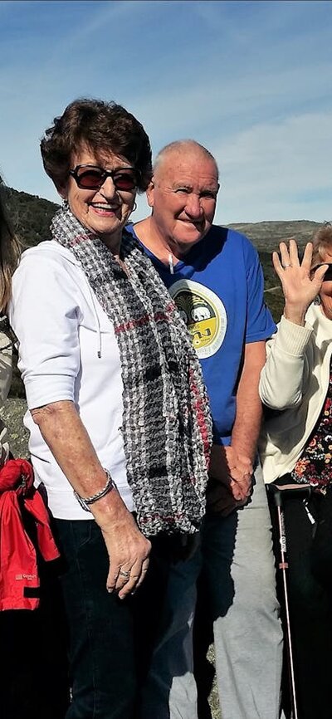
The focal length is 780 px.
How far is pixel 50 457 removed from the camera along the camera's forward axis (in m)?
2.66

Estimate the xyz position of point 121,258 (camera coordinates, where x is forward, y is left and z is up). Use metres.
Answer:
(3.00, 0.17, 0.39)

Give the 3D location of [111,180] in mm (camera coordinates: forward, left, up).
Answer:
(2742, 192, 633)

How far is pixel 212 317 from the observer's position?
3.50 metres

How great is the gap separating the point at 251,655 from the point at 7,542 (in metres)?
1.46

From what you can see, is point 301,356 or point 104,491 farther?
point 301,356

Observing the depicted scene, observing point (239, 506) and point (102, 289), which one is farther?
point (239, 506)

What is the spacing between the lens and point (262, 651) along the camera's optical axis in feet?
11.5

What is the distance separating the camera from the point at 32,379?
2512 mm

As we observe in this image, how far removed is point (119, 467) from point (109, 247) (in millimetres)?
824

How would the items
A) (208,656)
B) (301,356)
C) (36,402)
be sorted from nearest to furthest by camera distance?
(36,402) → (301,356) → (208,656)

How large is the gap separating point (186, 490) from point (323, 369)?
117cm

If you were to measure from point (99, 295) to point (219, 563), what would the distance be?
5.09 feet

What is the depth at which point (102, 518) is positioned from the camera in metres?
2.53

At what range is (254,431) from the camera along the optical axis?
11.6 feet

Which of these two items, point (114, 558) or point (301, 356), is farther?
point (301, 356)

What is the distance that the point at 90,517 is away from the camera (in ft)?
8.61

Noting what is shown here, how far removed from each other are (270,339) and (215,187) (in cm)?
75

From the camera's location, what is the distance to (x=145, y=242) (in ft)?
11.8

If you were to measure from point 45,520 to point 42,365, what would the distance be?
57 centimetres

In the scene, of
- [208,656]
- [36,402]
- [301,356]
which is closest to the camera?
[36,402]

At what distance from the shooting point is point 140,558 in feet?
8.58

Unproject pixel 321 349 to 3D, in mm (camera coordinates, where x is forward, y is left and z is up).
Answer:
(3646, -732, 45)
